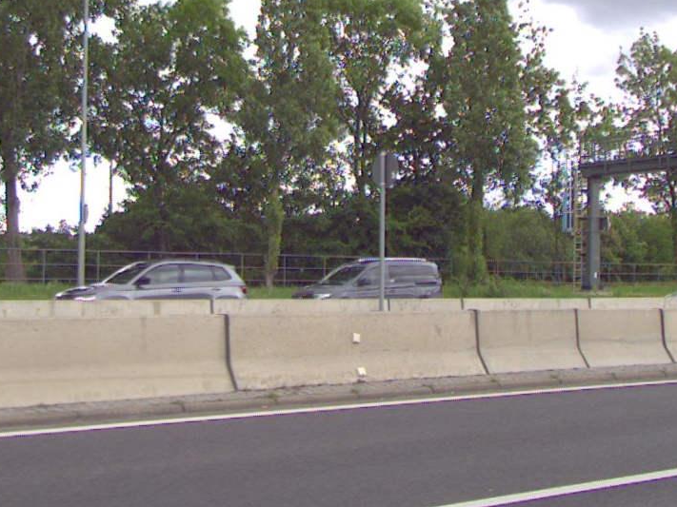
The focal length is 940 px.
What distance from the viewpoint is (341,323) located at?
33.7ft

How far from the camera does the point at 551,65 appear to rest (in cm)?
4569

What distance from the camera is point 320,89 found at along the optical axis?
3236cm

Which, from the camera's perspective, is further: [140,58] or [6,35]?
[140,58]

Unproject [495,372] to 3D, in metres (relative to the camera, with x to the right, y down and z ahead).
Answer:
(1.76, 1.30, 11.04)

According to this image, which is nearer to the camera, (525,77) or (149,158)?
(149,158)

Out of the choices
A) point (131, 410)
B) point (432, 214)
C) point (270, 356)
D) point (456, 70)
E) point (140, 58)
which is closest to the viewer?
point (131, 410)

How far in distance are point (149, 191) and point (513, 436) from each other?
107 feet

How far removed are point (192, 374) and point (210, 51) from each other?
91.8ft

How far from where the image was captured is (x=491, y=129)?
126 ft

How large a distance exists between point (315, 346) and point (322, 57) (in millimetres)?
23452

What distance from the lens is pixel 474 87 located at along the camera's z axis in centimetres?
3841

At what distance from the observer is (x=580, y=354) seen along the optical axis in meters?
12.6

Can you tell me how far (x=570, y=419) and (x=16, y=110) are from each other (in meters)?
26.4

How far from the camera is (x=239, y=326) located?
9465mm

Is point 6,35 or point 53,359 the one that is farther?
point 6,35

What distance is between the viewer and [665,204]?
56604 mm

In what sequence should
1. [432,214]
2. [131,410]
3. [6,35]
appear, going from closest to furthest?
[131,410]
[6,35]
[432,214]

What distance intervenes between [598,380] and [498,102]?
27.9 m

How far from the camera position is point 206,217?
36814mm

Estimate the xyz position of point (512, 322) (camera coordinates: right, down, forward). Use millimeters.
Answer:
(2107, 826, 11977)

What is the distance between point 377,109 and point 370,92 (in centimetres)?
531

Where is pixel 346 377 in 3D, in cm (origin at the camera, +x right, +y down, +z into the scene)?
(5, 125, 996)
